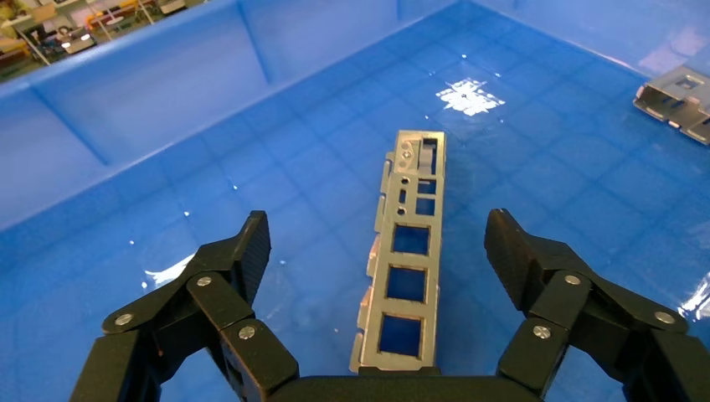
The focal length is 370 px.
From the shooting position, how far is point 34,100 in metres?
0.214

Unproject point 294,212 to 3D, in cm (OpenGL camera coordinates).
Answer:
(-3.8, -0.4, -22.7)

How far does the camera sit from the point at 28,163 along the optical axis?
236 millimetres

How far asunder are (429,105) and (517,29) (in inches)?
4.31

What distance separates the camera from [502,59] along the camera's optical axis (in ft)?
0.902

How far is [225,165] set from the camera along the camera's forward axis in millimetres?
259

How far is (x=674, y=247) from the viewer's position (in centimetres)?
17.5

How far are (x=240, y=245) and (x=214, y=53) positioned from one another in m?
0.175

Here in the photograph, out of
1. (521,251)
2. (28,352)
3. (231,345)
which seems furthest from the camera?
(28,352)

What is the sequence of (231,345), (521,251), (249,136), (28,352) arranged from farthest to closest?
(249,136) > (28,352) > (521,251) > (231,345)

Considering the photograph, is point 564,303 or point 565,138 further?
point 565,138

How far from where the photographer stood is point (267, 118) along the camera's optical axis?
0.919 feet

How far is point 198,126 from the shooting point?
276 millimetres

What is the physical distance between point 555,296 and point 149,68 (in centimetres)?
25.7

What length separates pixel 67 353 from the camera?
19.8 centimetres

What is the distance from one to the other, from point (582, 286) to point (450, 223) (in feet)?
0.337

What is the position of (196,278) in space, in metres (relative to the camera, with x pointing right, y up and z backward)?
(-0.049, -0.022, -0.111)

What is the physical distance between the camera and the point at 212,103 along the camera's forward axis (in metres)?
0.270

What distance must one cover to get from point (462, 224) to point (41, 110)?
26.0 centimetres

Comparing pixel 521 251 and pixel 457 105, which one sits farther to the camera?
pixel 457 105

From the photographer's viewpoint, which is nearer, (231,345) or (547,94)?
(231,345)

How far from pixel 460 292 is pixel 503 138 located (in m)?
0.108

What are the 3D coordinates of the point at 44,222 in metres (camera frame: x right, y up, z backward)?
(-0.218, -0.012, -0.253)
